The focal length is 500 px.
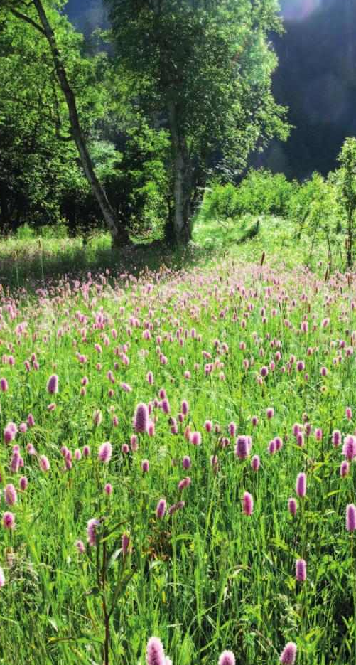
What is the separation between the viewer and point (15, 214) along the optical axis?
103ft

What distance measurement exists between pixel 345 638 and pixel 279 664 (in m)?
0.36

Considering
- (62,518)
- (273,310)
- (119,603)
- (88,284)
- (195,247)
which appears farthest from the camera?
(195,247)

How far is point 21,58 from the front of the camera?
17314 mm

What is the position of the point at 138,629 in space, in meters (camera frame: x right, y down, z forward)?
(-0.13, 0.98, 1.68)

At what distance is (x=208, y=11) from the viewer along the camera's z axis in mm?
16076

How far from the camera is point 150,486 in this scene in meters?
2.58

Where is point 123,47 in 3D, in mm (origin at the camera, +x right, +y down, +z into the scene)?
(-1729, -9145, 16159)

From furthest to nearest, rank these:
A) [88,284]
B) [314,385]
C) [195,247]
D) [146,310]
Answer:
[195,247] > [88,284] > [146,310] > [314,385]

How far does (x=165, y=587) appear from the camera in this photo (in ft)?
6.31

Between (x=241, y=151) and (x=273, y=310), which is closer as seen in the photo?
(x=273, y=310)

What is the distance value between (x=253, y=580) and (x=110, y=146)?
33.3m

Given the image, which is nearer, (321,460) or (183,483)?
(183,483)

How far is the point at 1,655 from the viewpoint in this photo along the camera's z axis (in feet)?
5.40

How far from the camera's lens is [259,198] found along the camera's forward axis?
35952 mm

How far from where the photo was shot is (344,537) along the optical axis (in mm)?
2201

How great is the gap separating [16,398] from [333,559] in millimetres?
2787

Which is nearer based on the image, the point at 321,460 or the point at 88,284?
the point at 321,460

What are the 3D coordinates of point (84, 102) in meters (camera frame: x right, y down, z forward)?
(-3.72, -9.21, 20.18)

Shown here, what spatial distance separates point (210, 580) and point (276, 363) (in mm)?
2683

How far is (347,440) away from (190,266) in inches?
440

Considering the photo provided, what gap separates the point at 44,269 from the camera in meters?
14.7

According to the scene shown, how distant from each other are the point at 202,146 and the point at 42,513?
60.3ft
